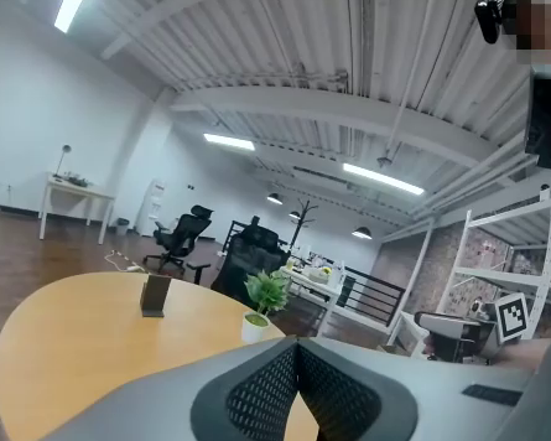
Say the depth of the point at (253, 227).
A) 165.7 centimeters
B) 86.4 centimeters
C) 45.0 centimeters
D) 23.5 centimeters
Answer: A
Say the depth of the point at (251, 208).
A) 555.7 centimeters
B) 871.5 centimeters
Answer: A
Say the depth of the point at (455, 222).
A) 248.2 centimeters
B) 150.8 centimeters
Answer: A
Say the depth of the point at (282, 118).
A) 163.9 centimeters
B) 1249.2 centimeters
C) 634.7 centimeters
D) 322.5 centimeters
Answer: D
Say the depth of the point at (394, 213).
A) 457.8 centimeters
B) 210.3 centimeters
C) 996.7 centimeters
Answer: A
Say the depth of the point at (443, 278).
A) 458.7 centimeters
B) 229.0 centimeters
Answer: B
